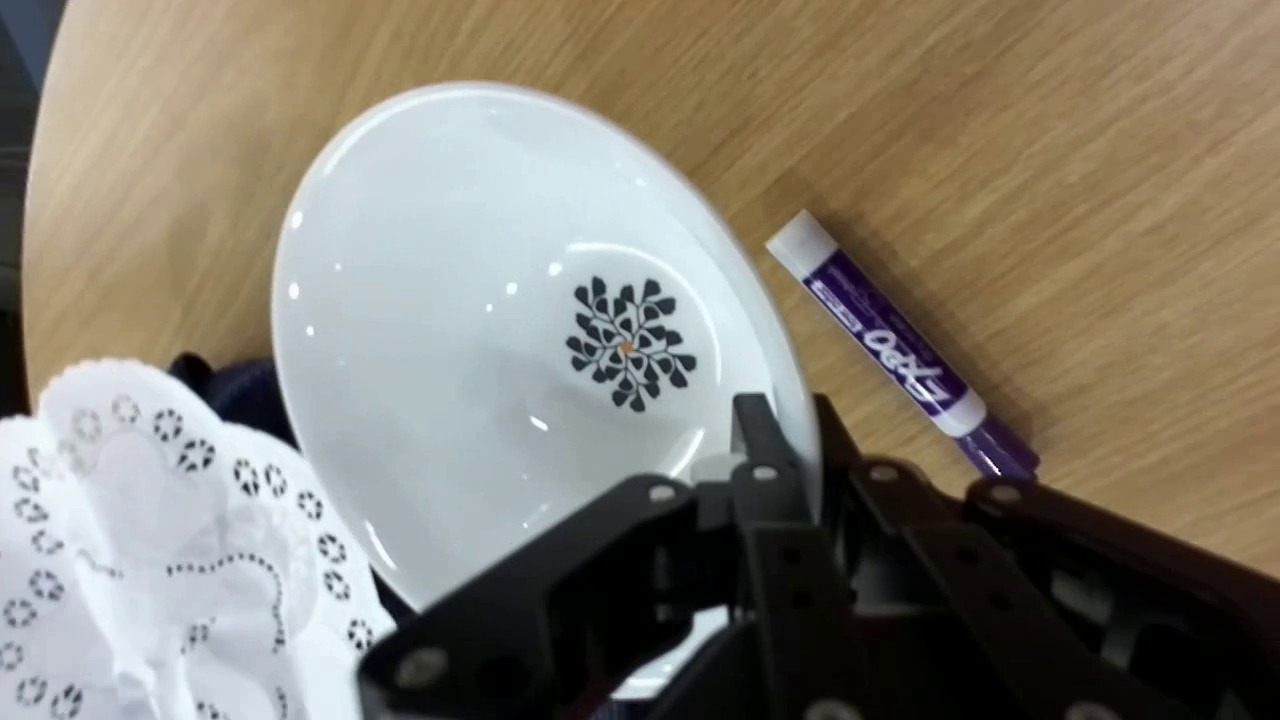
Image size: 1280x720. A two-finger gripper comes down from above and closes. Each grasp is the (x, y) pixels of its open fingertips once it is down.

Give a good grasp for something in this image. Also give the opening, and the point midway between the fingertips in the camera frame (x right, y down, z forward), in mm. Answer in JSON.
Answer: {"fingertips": [[856, 381], [949, 308]], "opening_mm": 39, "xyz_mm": [87, -6, 251]}

